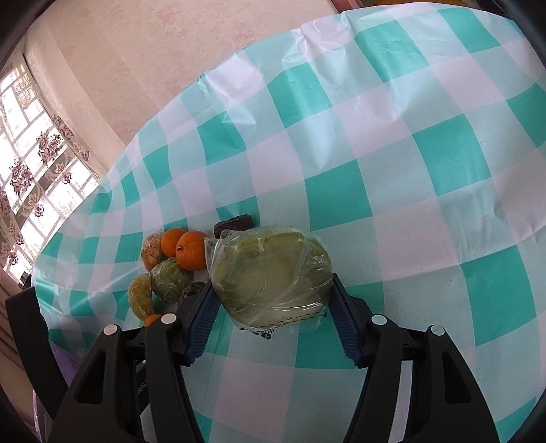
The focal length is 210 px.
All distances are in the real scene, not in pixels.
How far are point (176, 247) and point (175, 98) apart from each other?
19.4cm

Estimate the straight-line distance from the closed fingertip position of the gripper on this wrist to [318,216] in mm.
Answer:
83

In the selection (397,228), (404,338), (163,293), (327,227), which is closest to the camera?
(404,338)

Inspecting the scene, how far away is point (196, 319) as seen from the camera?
77 millimetres

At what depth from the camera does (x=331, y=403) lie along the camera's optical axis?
86 millimetres

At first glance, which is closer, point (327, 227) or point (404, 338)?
point (404, 338)

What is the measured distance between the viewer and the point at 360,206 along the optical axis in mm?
165

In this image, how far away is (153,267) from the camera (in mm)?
240

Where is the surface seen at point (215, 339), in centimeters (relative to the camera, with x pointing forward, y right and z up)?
(15.7, -5.0, -9.7)

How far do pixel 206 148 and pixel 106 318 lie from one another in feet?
1.16

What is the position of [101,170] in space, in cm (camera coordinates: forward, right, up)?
(80.7, -91.5, 29.6)

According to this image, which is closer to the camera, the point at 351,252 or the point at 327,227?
the point at 351,252

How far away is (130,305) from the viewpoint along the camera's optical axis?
0.642 feet

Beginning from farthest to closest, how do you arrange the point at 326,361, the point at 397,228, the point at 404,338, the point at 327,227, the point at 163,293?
1. the point at 163,293
2. the point at 327,227
3. the point at 397,228
4. the point at 326,361
5. the point at 404,338

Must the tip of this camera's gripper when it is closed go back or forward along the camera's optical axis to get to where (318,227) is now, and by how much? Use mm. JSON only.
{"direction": "forward", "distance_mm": 53}

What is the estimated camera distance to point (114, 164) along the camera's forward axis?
324 mm

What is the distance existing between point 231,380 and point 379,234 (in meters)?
0.16

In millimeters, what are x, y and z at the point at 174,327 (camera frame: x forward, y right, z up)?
(68, -39, -39)

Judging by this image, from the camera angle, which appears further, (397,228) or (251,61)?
(251,61)

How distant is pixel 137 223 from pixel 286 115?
307mm

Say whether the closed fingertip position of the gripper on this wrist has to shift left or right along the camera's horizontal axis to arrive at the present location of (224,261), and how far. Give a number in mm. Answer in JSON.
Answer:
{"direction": "left", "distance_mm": 25}

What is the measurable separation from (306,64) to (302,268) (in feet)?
0.64

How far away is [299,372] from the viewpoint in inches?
4.32

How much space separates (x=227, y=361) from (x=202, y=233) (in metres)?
0.14

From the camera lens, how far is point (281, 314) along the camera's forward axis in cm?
10.0

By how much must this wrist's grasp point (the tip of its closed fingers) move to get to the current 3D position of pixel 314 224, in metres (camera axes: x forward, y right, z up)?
(0.056, 0.035, 0.038)

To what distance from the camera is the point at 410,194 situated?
140 mm
